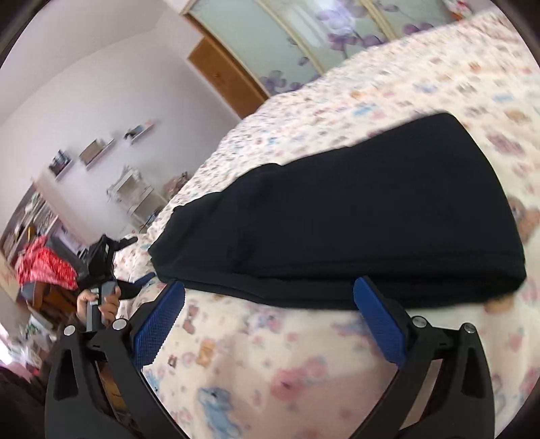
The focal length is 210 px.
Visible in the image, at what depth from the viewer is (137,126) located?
6.679 ft

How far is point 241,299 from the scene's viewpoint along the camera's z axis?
201 mm

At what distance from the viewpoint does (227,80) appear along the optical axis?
2.628m

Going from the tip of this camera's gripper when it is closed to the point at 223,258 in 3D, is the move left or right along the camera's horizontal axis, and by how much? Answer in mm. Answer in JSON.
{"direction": "left", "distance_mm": 60}

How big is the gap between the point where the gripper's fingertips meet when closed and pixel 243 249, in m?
0.118

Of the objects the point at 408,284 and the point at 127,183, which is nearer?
the point at 408,284

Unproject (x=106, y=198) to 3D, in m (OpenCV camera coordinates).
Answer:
(-1.788, -0.240, 1.765)

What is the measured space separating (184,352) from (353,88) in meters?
0.750

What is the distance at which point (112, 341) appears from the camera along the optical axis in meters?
0.051

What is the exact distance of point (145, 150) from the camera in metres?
2.135

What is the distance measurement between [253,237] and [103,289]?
31.6 centimetres

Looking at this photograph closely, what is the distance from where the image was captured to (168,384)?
152 mm

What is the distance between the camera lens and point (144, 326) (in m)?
0.067

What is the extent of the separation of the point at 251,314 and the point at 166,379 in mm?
133

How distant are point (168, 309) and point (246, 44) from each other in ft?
8.373

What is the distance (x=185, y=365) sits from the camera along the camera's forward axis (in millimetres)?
164

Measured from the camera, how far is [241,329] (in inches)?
6.70

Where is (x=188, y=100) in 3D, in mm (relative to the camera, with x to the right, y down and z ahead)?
(-1202, -1795, 2575)

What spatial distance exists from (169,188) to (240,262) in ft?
7.427

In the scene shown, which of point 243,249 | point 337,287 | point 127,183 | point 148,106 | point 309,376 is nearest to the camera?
point 309,376

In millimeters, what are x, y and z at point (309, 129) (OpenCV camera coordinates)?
(91, -209, 444)

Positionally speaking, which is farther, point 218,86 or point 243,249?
point 218,86

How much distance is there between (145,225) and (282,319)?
7.317ft

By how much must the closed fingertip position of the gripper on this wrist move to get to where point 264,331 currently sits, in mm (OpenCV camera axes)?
(-6, 55, 27)

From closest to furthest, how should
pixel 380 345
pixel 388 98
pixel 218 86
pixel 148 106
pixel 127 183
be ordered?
pixel 380 345, pixel 388 98, pixel 127 183, pixel 148 106, pixel 218 86

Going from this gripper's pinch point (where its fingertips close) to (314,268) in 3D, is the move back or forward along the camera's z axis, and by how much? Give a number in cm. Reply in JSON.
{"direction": "forward", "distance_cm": 3.1}

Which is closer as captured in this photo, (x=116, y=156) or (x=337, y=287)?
(x=337, y=287)
